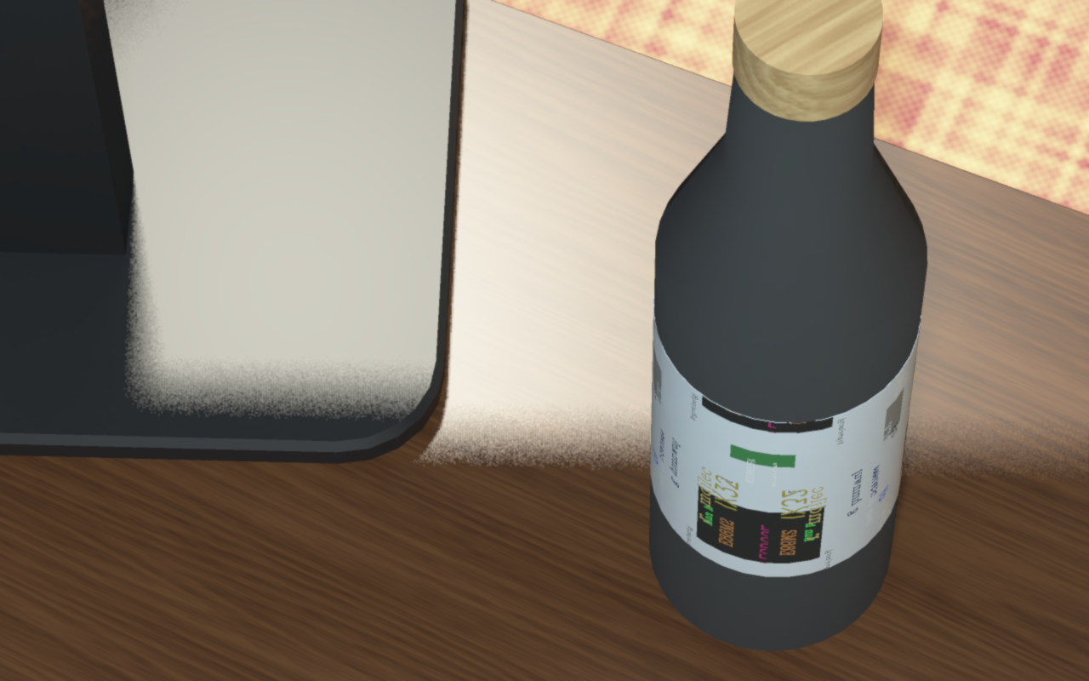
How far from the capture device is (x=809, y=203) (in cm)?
89.6

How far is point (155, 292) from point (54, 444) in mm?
49

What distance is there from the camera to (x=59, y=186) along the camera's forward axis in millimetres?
1067

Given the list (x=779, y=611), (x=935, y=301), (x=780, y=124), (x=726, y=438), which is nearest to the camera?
(x=780, y=124)

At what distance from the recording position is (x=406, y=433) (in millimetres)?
1072

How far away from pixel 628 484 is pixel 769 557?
0.075m

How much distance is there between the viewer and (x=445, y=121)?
111.4 cm

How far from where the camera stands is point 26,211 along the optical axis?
1078 mm

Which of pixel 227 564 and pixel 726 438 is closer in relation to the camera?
pixel 726 438

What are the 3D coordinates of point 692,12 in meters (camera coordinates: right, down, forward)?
(0.039, -0.087, 1.142)

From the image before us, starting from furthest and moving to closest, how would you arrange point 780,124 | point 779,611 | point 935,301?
point 935,301 > point 779,611 > point 780,124

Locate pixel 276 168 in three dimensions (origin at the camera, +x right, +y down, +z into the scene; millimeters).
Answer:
(-69, -44, 1107)

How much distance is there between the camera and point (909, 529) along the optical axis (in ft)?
3.492

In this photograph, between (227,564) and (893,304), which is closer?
(893,304)

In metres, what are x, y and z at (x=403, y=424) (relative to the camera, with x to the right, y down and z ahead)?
(-0.035, 0.021, 1.070)

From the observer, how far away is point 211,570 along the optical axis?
106.1cm

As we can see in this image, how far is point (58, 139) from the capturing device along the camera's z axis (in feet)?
3.439

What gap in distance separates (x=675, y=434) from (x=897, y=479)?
63 mm

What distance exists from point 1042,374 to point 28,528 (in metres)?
0.258

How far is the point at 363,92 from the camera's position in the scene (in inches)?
44.05

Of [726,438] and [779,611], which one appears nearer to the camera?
[726,438]

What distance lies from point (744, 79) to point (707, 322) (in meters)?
0.076

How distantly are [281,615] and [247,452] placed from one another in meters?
0.043
